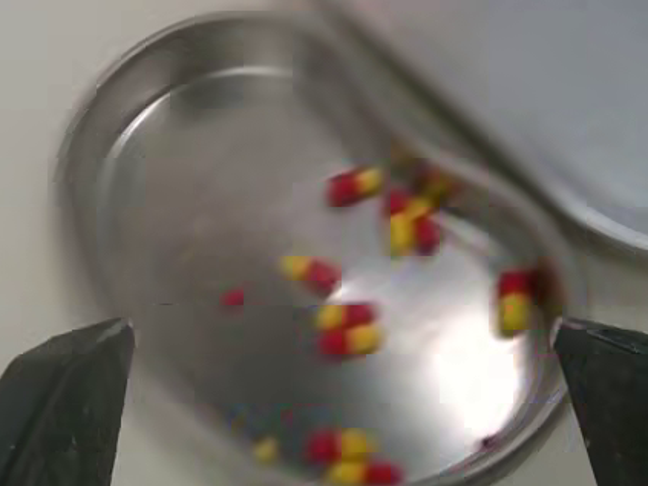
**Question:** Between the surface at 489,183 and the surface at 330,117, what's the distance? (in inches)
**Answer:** 2.4in

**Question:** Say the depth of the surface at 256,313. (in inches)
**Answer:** 7.5in

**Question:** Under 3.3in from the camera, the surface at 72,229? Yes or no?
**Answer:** no

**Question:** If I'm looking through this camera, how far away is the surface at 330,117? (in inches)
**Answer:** 8.5in

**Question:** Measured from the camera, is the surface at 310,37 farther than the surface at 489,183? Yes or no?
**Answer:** yes

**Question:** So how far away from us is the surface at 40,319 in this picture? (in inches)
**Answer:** 7.4in

